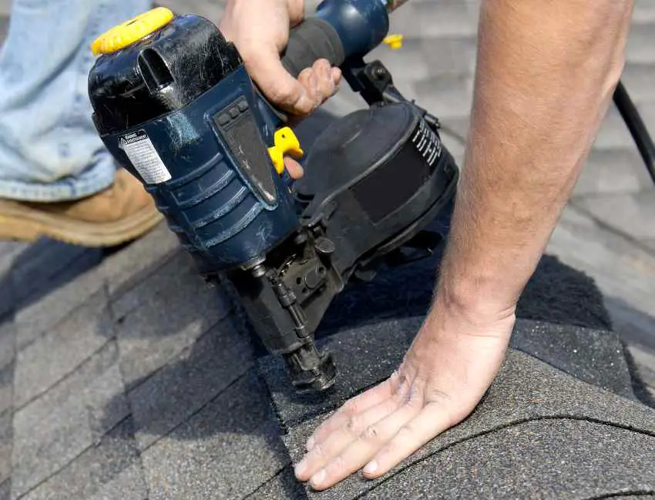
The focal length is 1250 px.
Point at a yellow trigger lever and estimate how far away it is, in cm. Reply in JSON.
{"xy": [284, 148], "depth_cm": 84.2}
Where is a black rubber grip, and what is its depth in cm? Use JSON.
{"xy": [312, 46], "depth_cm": 94.0}
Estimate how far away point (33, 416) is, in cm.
105.7
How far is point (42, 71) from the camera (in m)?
1.13
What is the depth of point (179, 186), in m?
0.78
